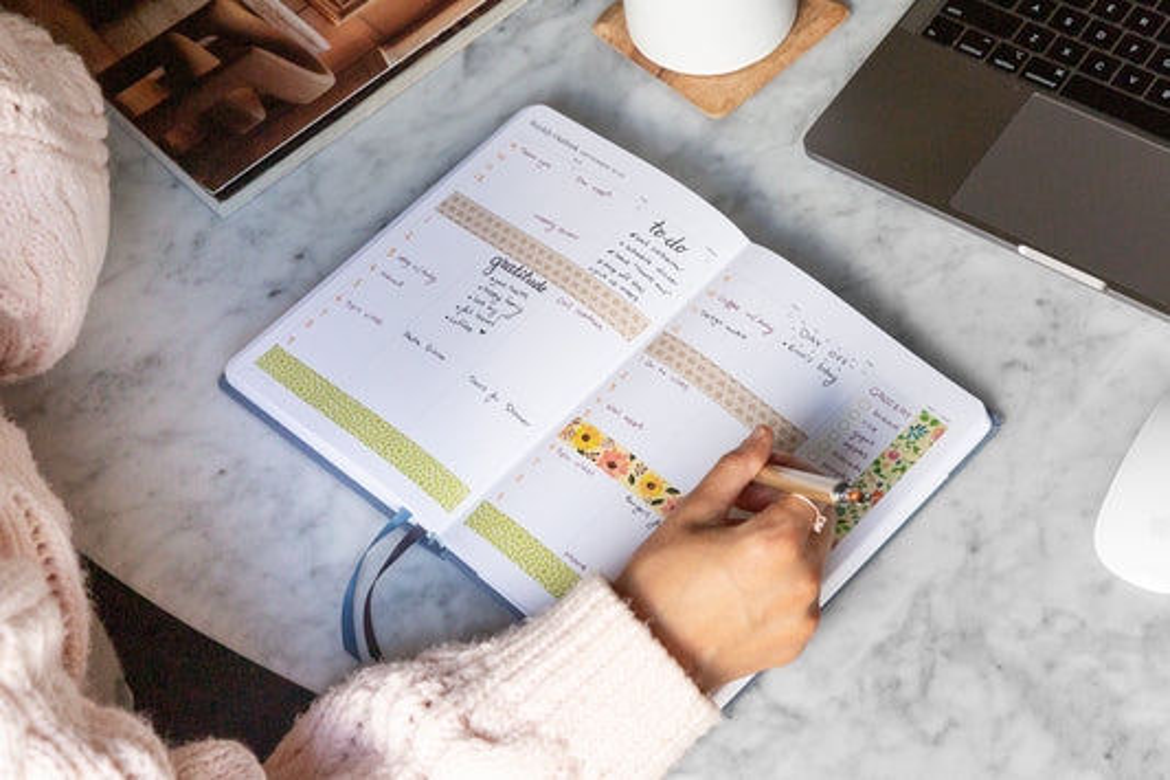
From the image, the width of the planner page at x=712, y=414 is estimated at 6.1 inches.
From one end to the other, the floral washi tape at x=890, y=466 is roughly 2.8 inches.
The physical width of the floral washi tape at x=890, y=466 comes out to 0.6 inches.
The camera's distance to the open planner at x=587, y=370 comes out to 37.5 inches.
